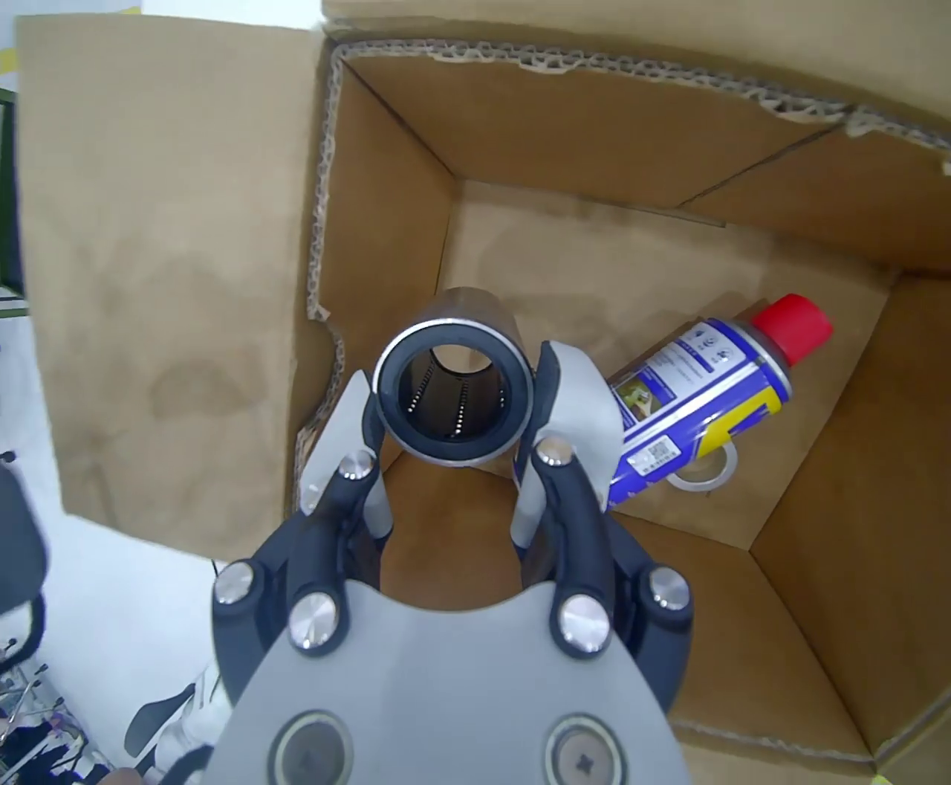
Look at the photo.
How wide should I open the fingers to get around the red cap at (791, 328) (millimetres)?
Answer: approx. 31 mm
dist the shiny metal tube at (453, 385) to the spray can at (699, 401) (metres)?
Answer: approx. 0.14 m
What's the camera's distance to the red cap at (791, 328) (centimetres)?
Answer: approx. 18 cm
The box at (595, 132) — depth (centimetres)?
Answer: approx. 13 cm
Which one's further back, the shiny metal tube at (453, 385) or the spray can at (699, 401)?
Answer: the spray can
